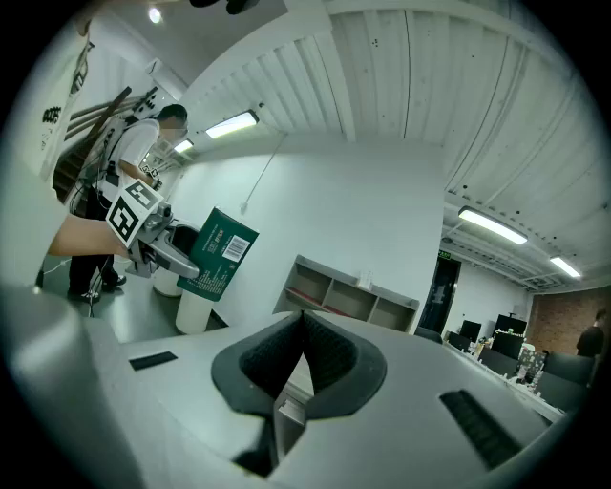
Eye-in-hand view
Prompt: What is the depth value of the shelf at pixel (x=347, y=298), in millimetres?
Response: approximately 1003 millimetres

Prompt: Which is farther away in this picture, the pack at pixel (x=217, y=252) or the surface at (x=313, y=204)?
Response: the surface at (x=313, y=204)

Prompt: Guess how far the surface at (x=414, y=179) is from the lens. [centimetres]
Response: approximately 105.6 centimetres

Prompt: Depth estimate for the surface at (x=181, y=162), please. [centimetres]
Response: approximately 363.8 centimetres

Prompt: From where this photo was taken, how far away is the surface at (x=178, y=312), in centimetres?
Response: approximately 76.5 centimetres

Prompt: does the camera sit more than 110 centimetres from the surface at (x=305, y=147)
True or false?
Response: true

